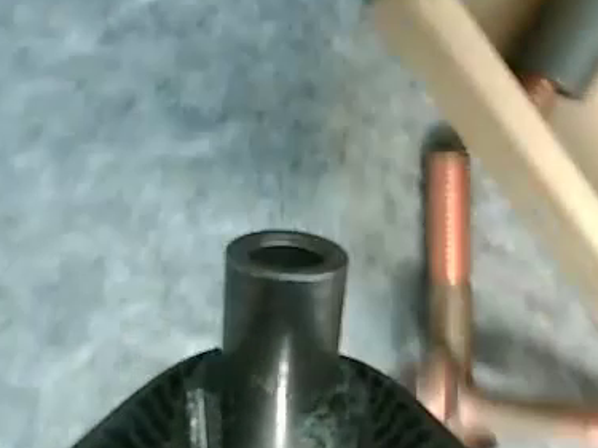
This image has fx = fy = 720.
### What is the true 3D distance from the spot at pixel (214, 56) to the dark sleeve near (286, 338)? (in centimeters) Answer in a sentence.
A string stretched from the spot at pixel (214, 56) to the dark sleeve near (286, 338) would measure 6.6cm.

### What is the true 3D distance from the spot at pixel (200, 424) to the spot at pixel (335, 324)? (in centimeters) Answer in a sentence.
A string stretched from the spot at pixel (200, 424) to the spot at pixel (335, 324) would measure 2.6cm.

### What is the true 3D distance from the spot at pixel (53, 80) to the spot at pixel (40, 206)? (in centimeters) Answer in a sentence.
A string stretched from the spot at pixel (53, 80) to the spot at pixel (40, 206) would measure 2.6cm.

